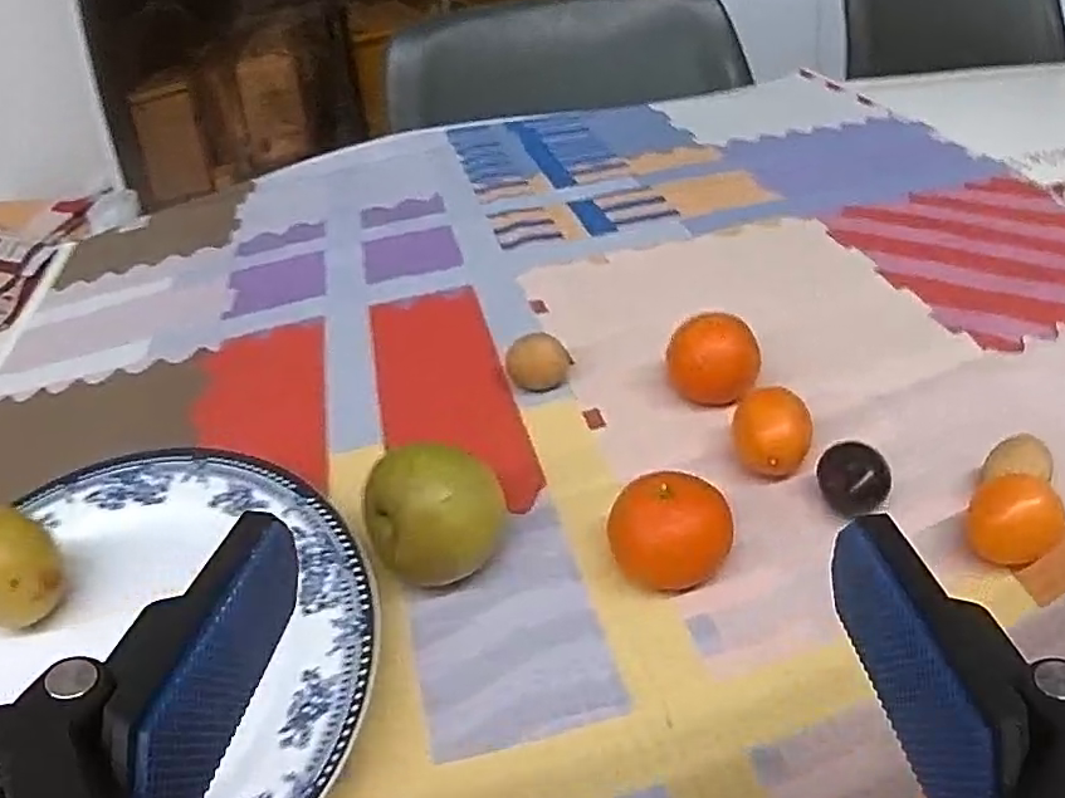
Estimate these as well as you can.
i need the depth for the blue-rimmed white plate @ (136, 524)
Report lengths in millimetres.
275 millimetres.
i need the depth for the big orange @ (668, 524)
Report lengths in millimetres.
232 millimetres.
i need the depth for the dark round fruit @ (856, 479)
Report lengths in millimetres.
250 millimetres.
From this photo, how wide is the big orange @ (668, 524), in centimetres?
4.0 centimetres.
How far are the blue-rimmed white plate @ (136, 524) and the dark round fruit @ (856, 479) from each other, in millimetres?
280 millimetres.
